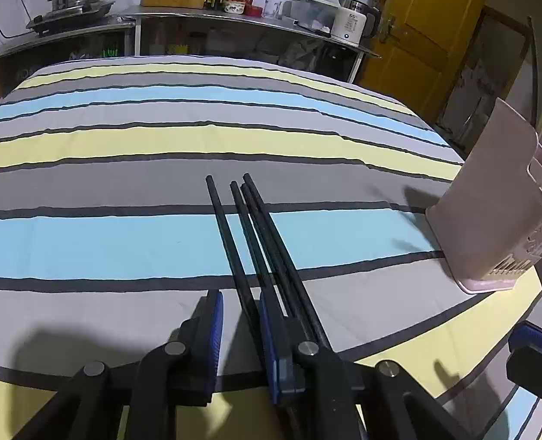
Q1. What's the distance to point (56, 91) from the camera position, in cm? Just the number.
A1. 22.5

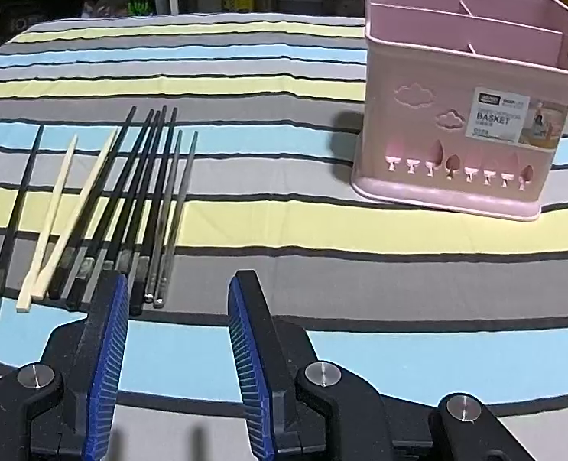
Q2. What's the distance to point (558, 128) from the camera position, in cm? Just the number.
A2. 26.5

